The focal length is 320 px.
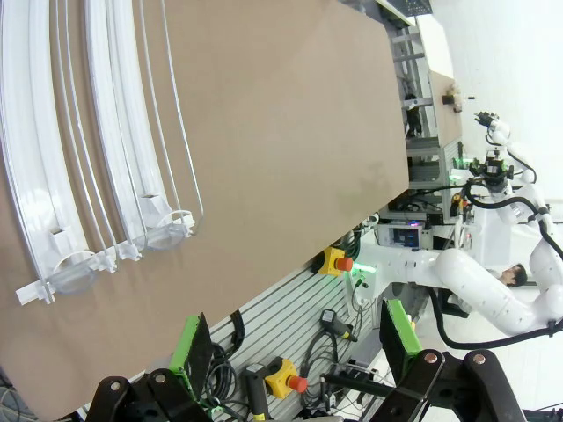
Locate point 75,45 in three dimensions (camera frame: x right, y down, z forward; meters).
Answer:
(-0.246, -0.211, 0.265)

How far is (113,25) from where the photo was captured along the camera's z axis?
295mm

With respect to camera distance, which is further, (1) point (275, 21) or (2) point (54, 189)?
(1) point (275, 21)

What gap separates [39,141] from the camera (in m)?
0.252

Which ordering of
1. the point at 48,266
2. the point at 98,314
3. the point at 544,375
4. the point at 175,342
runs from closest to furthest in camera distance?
1. the point at 48,266
2. the point at 98,314
3. the point at 175,342
4. the point at 544,375

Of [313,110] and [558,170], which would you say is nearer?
[313,110]

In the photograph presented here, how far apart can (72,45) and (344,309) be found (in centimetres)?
102.1

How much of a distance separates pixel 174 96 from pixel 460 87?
447.6 centimetres

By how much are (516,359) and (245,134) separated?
3.544 m

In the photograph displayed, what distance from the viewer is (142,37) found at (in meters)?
0.333

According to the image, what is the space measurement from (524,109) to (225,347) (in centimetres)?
445.6

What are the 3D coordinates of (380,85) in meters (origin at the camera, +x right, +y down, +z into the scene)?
(0.288, -0.442, 0.898)

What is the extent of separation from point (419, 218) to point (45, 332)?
2.926 meters

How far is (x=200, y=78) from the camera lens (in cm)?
41.2

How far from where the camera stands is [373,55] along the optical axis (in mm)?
859

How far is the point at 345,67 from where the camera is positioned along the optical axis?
2.379 feet

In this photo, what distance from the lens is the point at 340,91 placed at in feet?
2.326

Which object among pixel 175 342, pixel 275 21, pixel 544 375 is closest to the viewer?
pixel 175 342

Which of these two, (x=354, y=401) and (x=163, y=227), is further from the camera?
(x=354, y=401)

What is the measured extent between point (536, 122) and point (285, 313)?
4.260 m

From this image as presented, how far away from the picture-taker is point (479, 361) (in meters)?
0.090

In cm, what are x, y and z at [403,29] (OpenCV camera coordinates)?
(155.9, -268.0, 353.0)

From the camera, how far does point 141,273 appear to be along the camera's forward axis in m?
0.366
